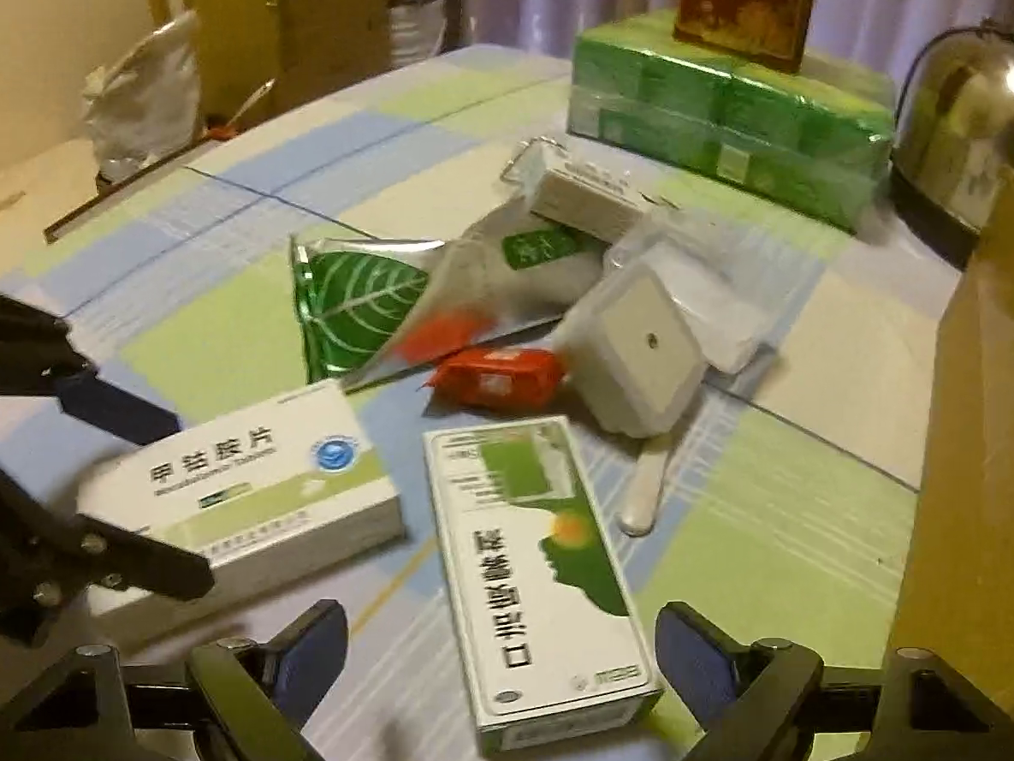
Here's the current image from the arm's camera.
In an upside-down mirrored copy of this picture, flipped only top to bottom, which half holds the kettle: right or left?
right
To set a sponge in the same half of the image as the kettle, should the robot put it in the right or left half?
right
